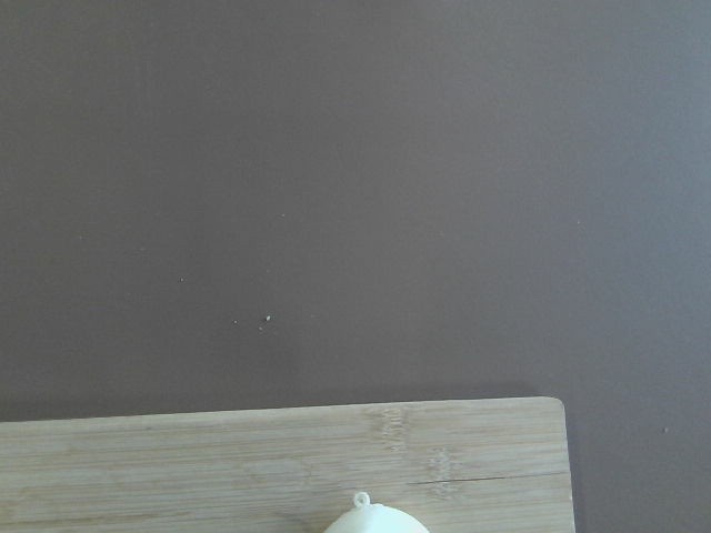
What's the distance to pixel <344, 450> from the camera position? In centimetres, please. 23.2 cm
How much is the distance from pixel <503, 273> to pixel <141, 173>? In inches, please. 7.5 in
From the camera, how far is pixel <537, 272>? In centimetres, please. 27.7 cm
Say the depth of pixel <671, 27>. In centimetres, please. 31.7 cm
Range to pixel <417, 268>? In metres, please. 0.268 m
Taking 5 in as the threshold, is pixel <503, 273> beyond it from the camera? yes
